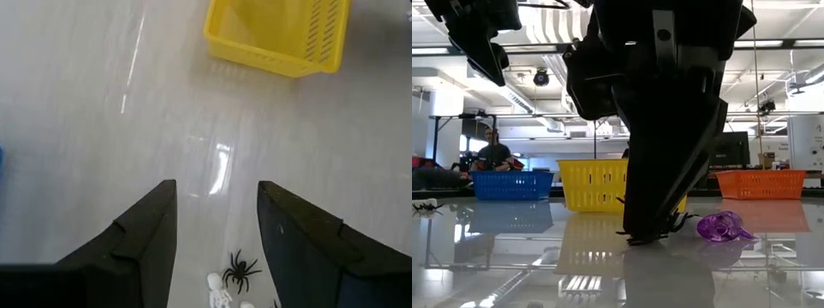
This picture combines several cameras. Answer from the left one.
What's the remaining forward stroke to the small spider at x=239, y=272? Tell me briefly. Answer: 13.2 cm.
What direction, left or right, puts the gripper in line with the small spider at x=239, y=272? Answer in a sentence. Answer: The answer is right.
